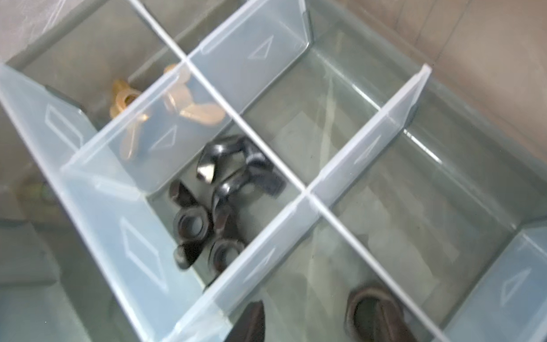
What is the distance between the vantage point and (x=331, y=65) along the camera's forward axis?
0.17 m

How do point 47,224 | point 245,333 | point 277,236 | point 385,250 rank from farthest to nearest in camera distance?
1. point 47,224
2. point 385,250
3. point 277,236
4. point 245,333

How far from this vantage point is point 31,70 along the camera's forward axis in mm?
166

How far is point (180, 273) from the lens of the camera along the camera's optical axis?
5.82 inches

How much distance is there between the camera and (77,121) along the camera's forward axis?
0.18 m

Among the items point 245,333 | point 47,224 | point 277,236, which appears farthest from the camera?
point 47,224

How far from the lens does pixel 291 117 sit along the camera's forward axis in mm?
170

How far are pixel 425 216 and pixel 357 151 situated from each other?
0.06 meters

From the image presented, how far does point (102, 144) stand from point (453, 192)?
15.7 centimetres

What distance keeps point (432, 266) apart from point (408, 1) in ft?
0.48

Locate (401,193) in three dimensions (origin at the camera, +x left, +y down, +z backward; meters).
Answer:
(-0.065, 0.011, -0.145)

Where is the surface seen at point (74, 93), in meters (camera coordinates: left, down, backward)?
(0.111, -0.043, -0.188)

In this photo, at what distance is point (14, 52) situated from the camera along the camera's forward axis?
0.24 metres

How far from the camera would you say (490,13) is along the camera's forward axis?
0.510 ft

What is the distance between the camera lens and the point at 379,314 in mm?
86

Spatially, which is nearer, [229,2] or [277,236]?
[277,236]

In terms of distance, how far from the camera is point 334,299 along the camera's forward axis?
143 millimetres

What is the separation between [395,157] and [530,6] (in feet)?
0.40

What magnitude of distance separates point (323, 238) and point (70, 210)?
0.334 feet

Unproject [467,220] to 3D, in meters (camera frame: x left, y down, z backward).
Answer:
(-0.094, 0.022, -0.134)

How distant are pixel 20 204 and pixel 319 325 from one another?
18.2 centimetres

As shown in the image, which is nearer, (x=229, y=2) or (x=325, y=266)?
(x=325, y=266)

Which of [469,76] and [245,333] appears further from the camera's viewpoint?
[469,76]
